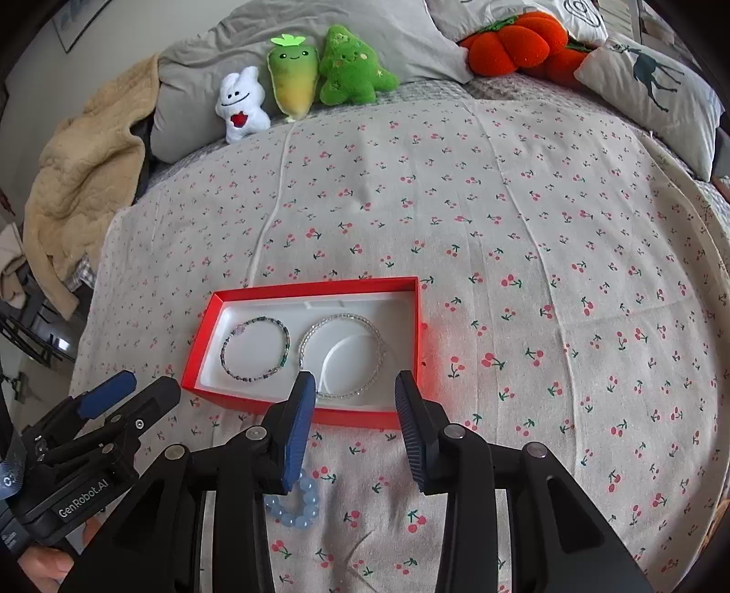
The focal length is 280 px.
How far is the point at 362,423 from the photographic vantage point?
6.82 inches

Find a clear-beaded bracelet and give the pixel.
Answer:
(342, 356)

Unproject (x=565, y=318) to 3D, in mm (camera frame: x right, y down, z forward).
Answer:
(170, 7, 185)

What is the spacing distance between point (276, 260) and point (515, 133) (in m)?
0.37

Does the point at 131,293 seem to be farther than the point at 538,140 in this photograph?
Yes

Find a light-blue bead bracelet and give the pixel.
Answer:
[294, 507]

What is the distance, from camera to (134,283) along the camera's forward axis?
38.7 cm

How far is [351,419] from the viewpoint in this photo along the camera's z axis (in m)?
0.17

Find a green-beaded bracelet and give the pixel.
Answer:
(256, 349)

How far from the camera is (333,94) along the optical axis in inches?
17.82

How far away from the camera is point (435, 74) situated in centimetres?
48.7

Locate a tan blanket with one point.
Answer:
(77,182)

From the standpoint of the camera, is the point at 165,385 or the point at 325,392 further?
the point at 325,392

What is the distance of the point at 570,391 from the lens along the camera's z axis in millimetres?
155

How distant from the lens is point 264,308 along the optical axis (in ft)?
0.73

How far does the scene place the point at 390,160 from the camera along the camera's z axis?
1.054 ft

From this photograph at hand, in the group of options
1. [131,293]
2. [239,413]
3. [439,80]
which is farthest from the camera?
[439,80]

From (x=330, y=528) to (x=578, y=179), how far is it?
0.45m

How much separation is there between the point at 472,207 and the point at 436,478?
0.917ft

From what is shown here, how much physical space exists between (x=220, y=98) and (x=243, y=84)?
65 mm

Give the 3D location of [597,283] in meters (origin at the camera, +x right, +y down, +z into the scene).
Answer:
(0.219, -0.023, 0.187)
